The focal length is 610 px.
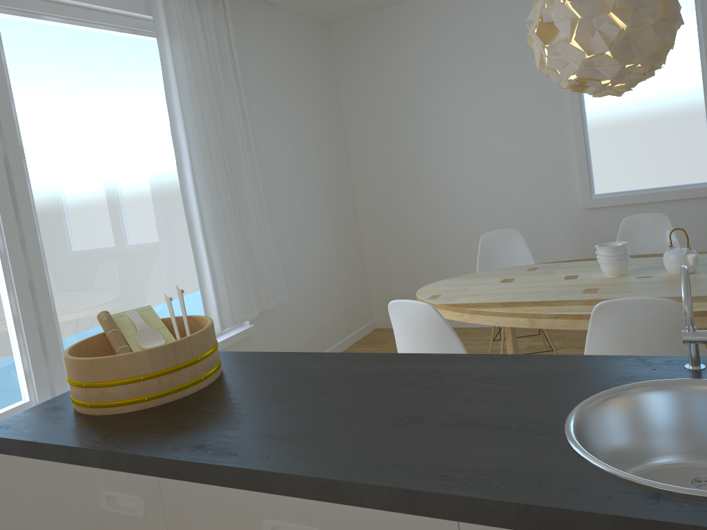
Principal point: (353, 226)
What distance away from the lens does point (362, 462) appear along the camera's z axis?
1010 millimetres

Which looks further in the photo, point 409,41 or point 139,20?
point 409,41

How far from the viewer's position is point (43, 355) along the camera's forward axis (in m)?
2.77

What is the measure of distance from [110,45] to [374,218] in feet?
8.80

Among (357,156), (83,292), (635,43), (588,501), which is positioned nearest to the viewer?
(588,501)

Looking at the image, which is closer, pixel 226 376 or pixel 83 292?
pixel 226 376

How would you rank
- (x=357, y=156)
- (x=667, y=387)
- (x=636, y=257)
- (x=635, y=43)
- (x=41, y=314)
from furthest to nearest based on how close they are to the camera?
(x=357, y=156)
(x=636, y=257)
(x=41, y=314)
(x=635, y=43)
(x=667, y=387)

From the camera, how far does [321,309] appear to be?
15.6ft

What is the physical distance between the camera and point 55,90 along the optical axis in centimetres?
299

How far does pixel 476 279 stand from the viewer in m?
3.40

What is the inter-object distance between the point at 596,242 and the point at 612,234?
0.40ft

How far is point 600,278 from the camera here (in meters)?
2.99

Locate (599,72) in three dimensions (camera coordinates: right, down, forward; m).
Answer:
(1.04, -0.65, 2.59)

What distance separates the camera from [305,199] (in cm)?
469

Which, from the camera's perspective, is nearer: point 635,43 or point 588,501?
point 588,501

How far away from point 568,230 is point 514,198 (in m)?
0.47

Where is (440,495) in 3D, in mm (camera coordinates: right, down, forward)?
(126, 388, 881)

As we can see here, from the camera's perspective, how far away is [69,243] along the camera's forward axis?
298cm

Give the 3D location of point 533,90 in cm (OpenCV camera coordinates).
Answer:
(134, -102, 456)

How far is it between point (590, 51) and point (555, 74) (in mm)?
226

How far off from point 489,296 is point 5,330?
220cm

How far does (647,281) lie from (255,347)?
239 centimetres

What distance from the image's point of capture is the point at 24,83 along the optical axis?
2.85 metres
